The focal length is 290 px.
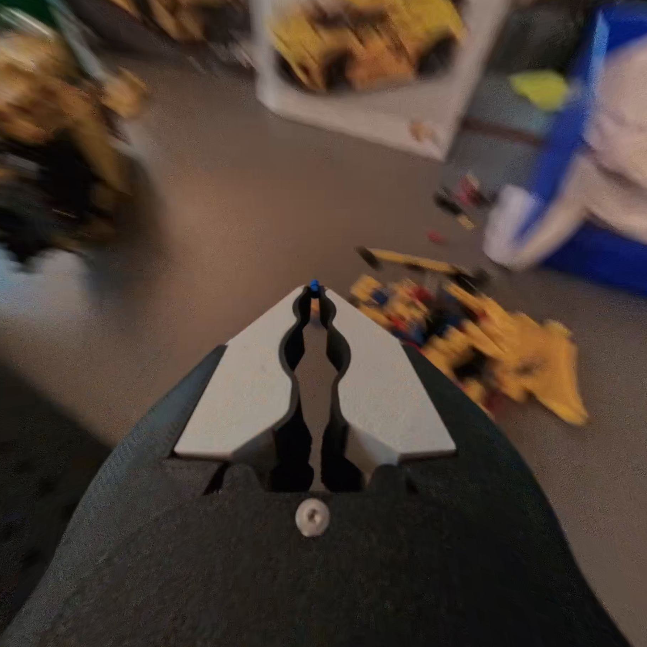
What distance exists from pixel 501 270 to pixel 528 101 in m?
0.336

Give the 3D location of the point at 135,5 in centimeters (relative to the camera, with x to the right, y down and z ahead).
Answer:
(-29.8, -50.2, 43.8)

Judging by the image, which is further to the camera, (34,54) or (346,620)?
(34,54)

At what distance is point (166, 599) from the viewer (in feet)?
0.134

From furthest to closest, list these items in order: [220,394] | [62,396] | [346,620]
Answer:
[62,396] → [220,394] → [346,620]

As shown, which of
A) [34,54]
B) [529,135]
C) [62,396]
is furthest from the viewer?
[529,135]

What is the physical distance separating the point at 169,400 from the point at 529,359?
0.223 m

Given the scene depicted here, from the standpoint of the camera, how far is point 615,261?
211 millimetres

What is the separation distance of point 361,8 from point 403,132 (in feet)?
0.403

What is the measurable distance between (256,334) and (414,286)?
0.595 feet

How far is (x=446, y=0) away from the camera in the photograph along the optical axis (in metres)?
0.267

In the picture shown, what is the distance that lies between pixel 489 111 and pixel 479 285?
315 mm

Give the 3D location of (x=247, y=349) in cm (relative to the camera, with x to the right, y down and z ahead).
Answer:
(-2.5, 0.8, 9.3)

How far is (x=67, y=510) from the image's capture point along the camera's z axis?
154mm

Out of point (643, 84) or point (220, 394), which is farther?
point (643, 84)

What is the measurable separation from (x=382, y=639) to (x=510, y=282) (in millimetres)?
275

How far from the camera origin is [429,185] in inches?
12.55

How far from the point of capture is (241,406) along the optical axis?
0.074 meters

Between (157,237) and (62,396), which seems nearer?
(62,396)

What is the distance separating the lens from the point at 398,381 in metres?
0.082

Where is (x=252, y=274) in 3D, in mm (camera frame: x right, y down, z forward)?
(-66, -45, 259)

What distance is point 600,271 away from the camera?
0.735 feet

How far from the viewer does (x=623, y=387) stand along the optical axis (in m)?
0.206
